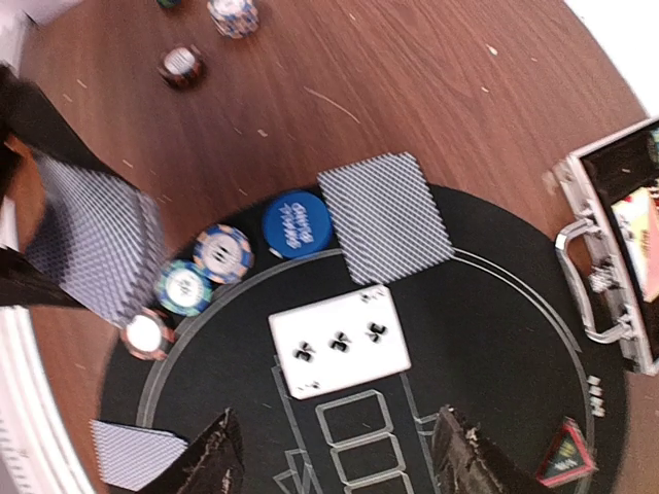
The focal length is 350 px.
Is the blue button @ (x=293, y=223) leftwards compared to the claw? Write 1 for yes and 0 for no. 1
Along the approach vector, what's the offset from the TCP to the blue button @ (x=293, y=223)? 6.8 inches
